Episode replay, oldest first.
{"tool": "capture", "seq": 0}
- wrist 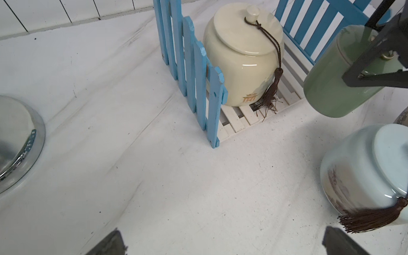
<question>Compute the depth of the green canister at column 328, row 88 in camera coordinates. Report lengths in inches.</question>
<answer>9.3 in</answer>
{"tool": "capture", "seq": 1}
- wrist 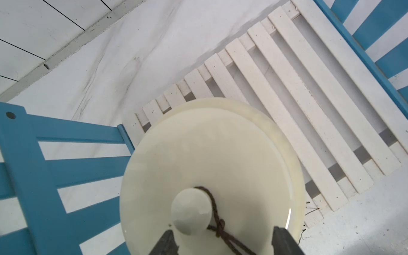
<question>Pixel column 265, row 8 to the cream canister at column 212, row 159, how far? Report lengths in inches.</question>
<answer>8.7 in</answer>
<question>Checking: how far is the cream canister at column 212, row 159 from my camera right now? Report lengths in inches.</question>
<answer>4.1 in</answer>
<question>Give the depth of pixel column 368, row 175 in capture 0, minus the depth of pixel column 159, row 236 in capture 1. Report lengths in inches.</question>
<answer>4.8 in</answer>
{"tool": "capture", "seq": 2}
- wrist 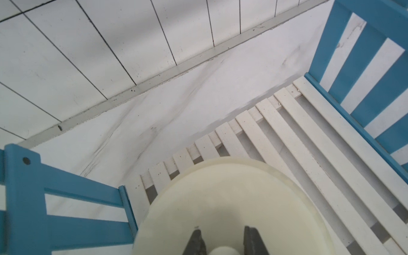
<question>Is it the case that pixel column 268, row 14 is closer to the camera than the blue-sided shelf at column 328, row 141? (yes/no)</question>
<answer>No</answer>
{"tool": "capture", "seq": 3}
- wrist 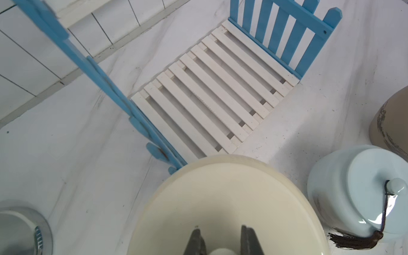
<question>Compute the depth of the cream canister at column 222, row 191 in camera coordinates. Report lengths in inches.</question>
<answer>4.1 in</answer>
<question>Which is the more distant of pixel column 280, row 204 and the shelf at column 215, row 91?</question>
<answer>The shelf at column 215, row 91</answer>
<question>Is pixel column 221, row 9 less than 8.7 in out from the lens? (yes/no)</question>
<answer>No</answer>
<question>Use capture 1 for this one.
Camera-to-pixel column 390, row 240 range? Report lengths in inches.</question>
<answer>7.9 in</answer>
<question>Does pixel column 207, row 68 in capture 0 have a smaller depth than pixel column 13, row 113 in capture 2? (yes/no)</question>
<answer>Yes</answer>
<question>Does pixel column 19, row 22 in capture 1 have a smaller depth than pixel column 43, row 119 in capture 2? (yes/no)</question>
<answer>Yes</answer>
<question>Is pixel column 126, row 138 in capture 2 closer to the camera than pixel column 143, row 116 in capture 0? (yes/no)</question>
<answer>Yes</answer>
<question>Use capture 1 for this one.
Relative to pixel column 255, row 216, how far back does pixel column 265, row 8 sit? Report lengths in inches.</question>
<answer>5.8 in</answer>
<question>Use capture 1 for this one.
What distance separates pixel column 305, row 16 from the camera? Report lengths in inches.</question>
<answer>8.8 in</answer>
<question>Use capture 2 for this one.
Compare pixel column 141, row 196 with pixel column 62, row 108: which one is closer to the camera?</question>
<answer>Pixel column 141, row 196</answer>
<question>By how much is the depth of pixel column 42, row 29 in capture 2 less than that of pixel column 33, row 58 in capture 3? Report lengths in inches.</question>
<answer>6.5 in</answer>
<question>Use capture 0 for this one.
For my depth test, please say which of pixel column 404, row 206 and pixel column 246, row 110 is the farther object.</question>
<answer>Pixel column 246, row 110</answer>
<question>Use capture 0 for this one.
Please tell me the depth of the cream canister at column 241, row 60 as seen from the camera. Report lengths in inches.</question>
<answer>10.2 in</answer>
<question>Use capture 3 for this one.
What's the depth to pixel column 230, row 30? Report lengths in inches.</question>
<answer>17.4 in</answer>
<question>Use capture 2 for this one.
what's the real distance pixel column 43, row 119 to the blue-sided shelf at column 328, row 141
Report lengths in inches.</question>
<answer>15.3 in</answer>
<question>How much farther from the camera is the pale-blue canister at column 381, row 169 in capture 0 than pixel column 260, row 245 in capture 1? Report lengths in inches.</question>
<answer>4.9 in</answer>
